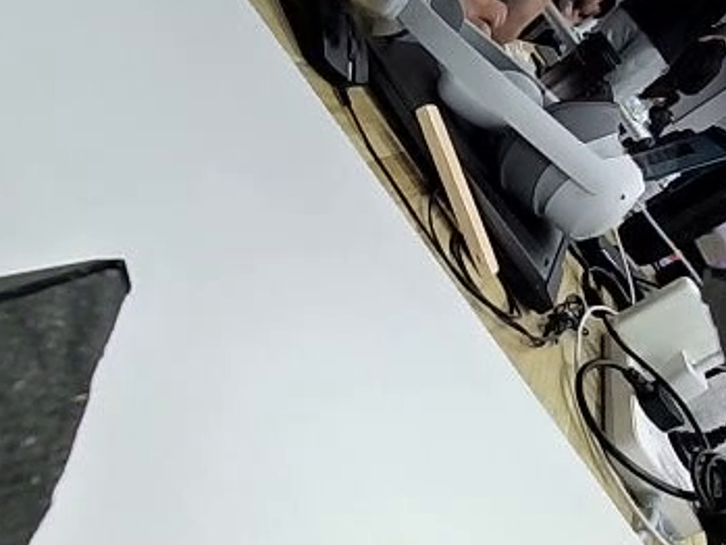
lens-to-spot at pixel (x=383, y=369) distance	27.8 centimeters
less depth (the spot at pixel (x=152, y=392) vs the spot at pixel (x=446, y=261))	the spot at pixel (x=152, y=392)
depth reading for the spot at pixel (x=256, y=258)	25.5 centimeters
